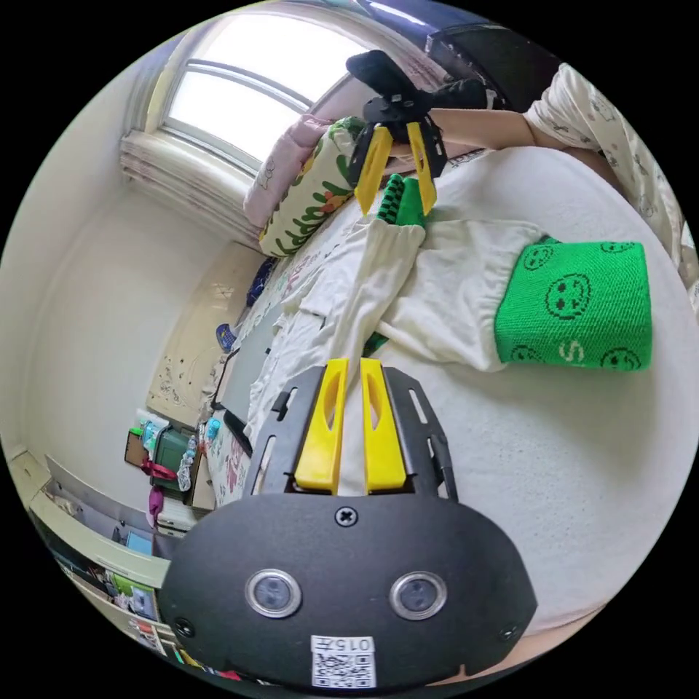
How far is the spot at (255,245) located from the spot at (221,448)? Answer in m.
2.4 meters.
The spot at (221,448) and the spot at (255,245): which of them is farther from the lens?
The spot at (255,245).
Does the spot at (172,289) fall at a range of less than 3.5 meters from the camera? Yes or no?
Yes.
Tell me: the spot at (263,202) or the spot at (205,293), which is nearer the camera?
The spot at (263,202).
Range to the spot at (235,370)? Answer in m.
1.2 meters.
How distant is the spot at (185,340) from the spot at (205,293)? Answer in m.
0.6 meters.
